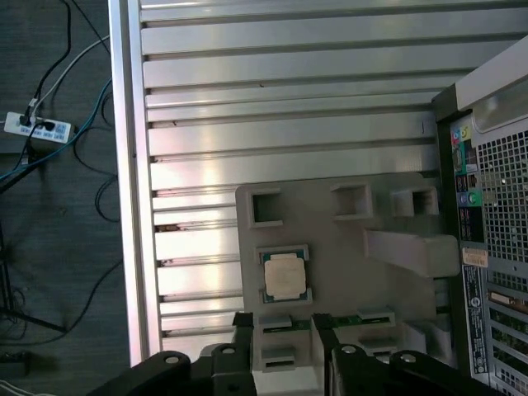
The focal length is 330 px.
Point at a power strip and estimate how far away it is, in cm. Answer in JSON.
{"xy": [59, 135], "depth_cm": 116.9}
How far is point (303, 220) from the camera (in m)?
0.37
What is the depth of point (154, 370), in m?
0.10
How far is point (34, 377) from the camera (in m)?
1.17
